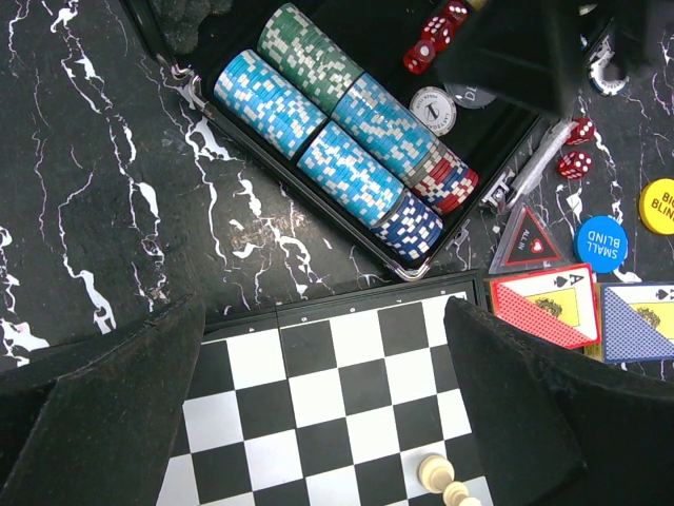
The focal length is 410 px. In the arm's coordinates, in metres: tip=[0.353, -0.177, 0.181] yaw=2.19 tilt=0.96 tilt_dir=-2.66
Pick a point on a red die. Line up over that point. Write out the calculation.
Red die: at (574, 166)
Spot straight below the gripper: (284, 295)
Gap right in the picture ≈ 0.239 m
Gap up in the picture ≈ 0.107 m
Picture right, in the arm's axes = (cos(yaw), sin(yaw)) = (cos(2.19), sin(2.19)) = (-0.580, 0.814)
Picture up, in the arm's axes = (-sin(yaw), cos(yaw)) = (-0.814, -0.580)
Move = gap right × picture right + gap up × picture up = 0.239 × (-0.580, 0.814) + 0.107 × (-0.814, -0.580) = (-0.226, 0.132) m
New position = tip + move = (0.353, -0.177) + (-0.226, 0.132) = (0.127, -0.045) m
Length of the move = √((-0.226)² + 0.132²) = 0.262 m
Lined up before the move (within 0.02 m)? 0.262 ≥ 0.02, so no
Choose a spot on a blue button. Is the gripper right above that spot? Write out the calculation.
Blue button: at (600, 236)
Spot straight below the gripper: (284, 295)
Gap right in the picture ≈ 0.272 m
Gap up in the picture ≈ 0.051 m
Picture right, in the arm's axes = (cos(yaw), sin(yaw)) = (cos(2.19), sin(2.19)) = (-0.580, 0.814)
Picture up, in the arm's axes = (-sin(yaw), cos(yaw)) = (-0.814, -0.580)
Move = gap right × picture right + gap up × picture up = 0.272 × (-0.580, 0.814) + 0.051 × (-0.814, -0.580) = (-0.199, 0.192) m
New position = tip + move = (0.353, -0.177) + (-0.199, 0.192) = (0.154, 0.015) m
Length of the move = √((-0.199)² + 0.192²) = 0.277 m
Lined up (within 0.02 m)? 0.277 ≥ 0.02, so no
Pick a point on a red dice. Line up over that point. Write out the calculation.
Red dice: at (419, 57)
Spot straight below the gripper: (284, 295)
Gap right in the picture ≈ 0.095 m
Gap up in the picture ≈ 0.176 m
Picture right, in the arm's axes = (cos(yaw), sin(yaw)) = (cos(2.19), sin(2.19)) = (-0.580, 0.814)
Picture up, in the arm's axes = (-sin(yaw), cos(yaw)) = (-0.814, -0.580)
Move = gap right × picture right + gap up × picture up = 0.095 × (-0.580, 0.814) + 0.176 × (-0.814, -0.580) = (-0.198, -0.025) m
New position = tip + move = (0.353, -0.177) + (-0.198, -0.025) = (0.155, -0.202) m
Length of the move = √((-0.198)² + (-0.025)²) = 0.200 m
Lined up before the move (within 0.02 m)? 0.200 ≥ 0.02, so no
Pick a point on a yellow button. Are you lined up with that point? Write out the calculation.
Yellow button: at (656, 205)
Spot straight below the gripper: (284, 295)
Gap right in the picture ≈ 0.331 m
Gap up in the picture ≈ 0.080 m
Picture right, in the arm's axes = (cos(yaw), sin(yaw)) = (cos(2.19), sin(2.19)) = (-0.580, 0.814)
Picture up, in the arm's axes = (-sin(yaw), cos(yaw)) = (-0.814, -0.580)
Move = gap right × picture right + gap up × picture up = 0.331 × (-0.580, 0.814) + 0.080 × (-0.814, -0.580) = (-0.257, 0.223) m
New position = tip + move = (0.353, -0.177) + (-0.257, 0.223) = (0.096, 0.046) m
Length of the move = √((-0.257)² + 0.223²) = 0.340 m
Lined up (within 0.02 m)? 0.340 ≥ 0.02, so no
